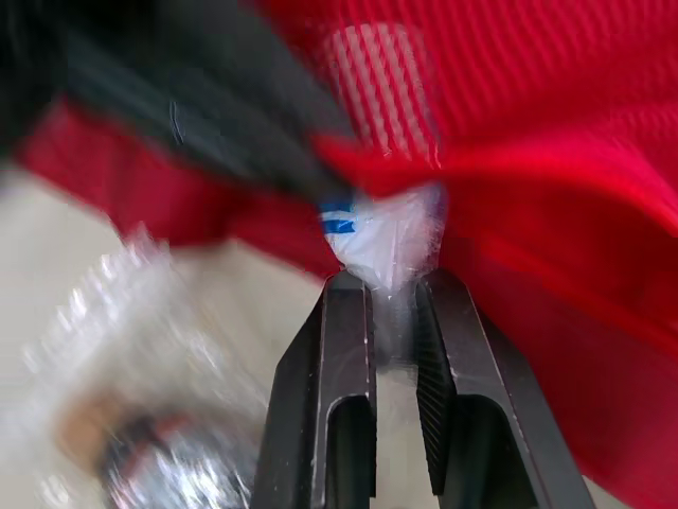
**Question:** From this vantage point, how far off is the spot at column 382, row 300 in meters?
**Answer:** 0.079 m.

**Question:** How far off is the spot at column 324, row 350 from the lil white sachet located at column 387, row 239 in meters?
**Answer:** 0.026 m.

**Question:** Tell me how far into the scene the lil white sachet located at column 387, row 239 sits, measured from the camera. Answer in meters.
**Answer:** 0.080 m.

**Question:** Report the depth value at the spot at column 225, row 126. Answer in meters.
**Answer:** 0.076 m.

**Question:** Going by depth from the camera, is the spot at column 144, row 391 the nearer one relative to the spot at column 358, row 296?
**Answer:** Nope.

**Question:** What is the true 3D distance from the spot at column 358, row 296 to the spot at column 382, row 300 in meters?
**Answer:** 0.007 m.

